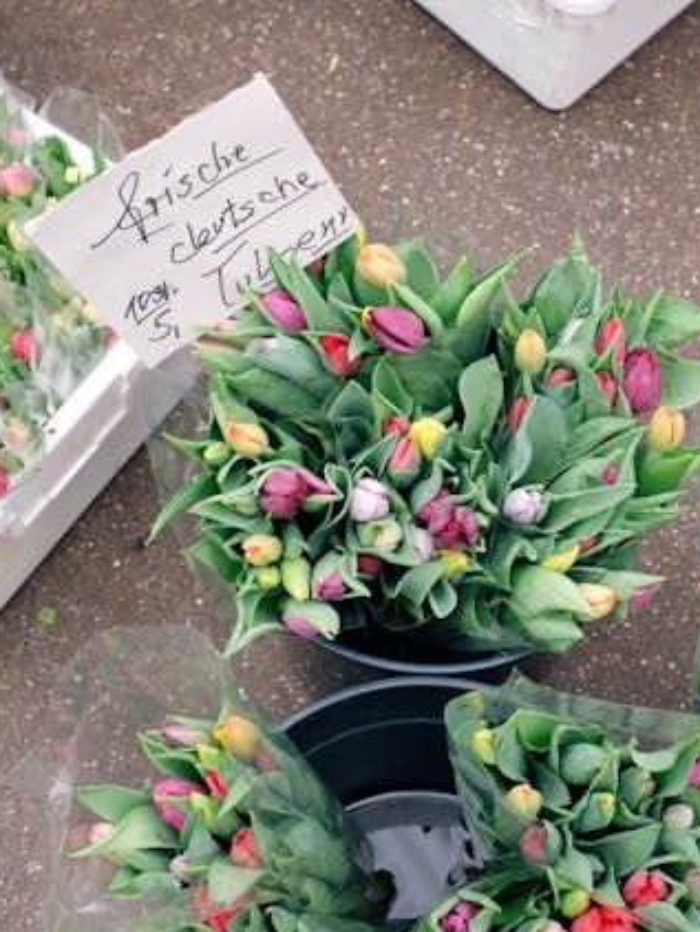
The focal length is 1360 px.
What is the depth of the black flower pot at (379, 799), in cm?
110.9
